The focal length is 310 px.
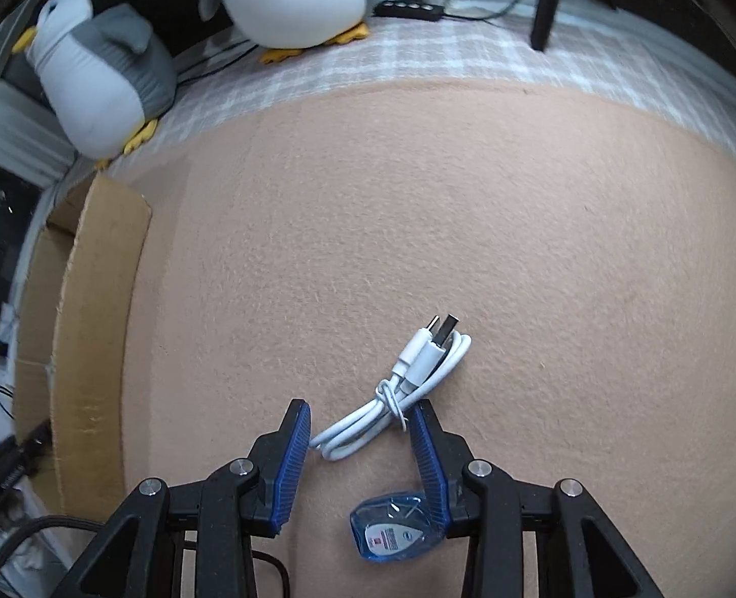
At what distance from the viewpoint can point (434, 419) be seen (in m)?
0.099

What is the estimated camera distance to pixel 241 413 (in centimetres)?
14.2

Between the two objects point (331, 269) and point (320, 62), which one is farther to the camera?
point (320, 62)

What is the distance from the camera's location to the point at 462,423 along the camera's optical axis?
0.116 metres

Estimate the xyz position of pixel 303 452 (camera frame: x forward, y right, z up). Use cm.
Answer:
(9.9, -2.2, -5.3)

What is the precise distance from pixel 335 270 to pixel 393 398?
0.220 feet

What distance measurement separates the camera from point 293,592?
0.354ft

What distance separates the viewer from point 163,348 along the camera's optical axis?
168mm

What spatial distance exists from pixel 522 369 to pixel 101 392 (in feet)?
0.821

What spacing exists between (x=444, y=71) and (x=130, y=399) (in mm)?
317

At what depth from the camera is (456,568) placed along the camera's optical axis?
97mm

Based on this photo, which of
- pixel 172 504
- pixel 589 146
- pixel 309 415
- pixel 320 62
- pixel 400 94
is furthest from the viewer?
pixel 320 62

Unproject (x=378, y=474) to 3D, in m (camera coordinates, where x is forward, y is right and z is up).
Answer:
(0.119, 0.005, -0.074)

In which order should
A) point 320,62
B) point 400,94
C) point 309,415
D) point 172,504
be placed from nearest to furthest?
1. point 172,504
2. point 309,415
3. point 400,94
4. point 320,62

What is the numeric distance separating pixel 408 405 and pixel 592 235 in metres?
0.118

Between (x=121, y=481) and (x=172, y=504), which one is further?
(x=121, y=481)

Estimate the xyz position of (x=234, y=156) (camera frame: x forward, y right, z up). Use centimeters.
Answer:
(19.5, -9.4, 10.4)

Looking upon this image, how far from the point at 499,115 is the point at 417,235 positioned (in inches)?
3.82

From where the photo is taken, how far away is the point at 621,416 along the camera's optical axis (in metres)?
0.097

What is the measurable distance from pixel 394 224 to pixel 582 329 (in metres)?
0.099

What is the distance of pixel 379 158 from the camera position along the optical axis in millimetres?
160

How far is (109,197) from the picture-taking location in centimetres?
15.8

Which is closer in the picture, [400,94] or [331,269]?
[331,269]
